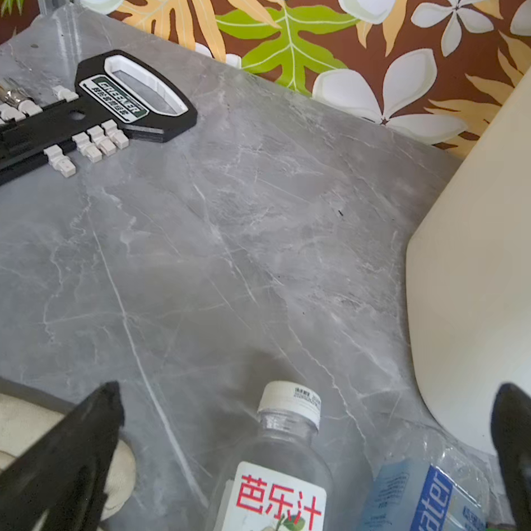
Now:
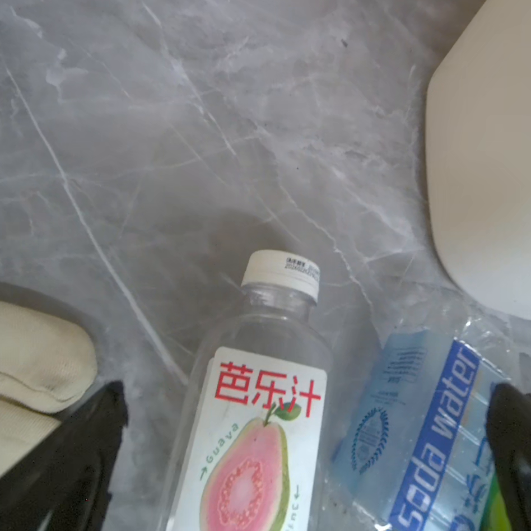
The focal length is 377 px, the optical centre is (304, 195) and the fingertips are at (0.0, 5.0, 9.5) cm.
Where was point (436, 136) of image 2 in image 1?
[414, 290]
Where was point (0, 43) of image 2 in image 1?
[91, 212]
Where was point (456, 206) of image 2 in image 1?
[431, 350]
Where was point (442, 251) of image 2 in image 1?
[423, 389]
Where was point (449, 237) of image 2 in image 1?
[426, 375]
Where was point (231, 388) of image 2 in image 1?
[249, 498]
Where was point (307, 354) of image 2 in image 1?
[311, 474]
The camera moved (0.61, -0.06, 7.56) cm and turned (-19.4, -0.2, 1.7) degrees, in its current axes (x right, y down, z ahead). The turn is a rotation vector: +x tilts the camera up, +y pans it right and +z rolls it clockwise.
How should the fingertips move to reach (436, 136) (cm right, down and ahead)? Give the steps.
Match in image 1: (414, 290)
Lens distortion: small
With the camera's turn undone = (414, 290) rotated by (19.4, 0.2, -1.7) degrees = (414, 157)
Shift in x = 414 − 436 = -22 px
Pixels from centre = 414 − 304 = 110 px
Depth = (focal length × move right − pixels from centre × move ahead) / shift = (377 × 0.61 − 110 × 7.56) / (-22) = (229.97 − 831.6) / (-22) = -601.63 / (-22) = 27.3 cm
Right of the camera ≈ 9.6 cm
Down from the camera ≈ -4.0 cm
Offset = (right, down, depth) − fingertips = (9.6, -4.0, 27.3) − (0.0, 5.0, 9.5) = (9.6, -9.0, 17.8) cm
Would the fingertips close on that exact spot? no
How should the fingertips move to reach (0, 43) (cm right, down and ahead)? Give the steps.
Match in image 1: (91, 212)
Lens distortion: small
With the camera's turn undone = (91, 212) rotated by (19.4, 0.2, -1.7) degrees = (83, 88)
Shift in x = 83 − 0 = 83 px
Pixels from centre = 83 − 304 = -221 px
Depth = (focal length × move right − pixels from centre × move ahead) / shift = (377 × 0.61 − (-221) × 7.56) / 83 = (229.97 − (-1670.76)) / 83 = 1900.73 / 83 = 22.9 cm
Right of the camera ≈ -18.5 cm
Down from the camera ≈ -8.7 cm
Offset = (right, down, depth) − fingertips = (-18.5, -8.7, 22.9) − (0.0, 5.0, 9.5) = (-18.5, -13.7, 13.4) cm
Would the fingertips close on that exact spot? no
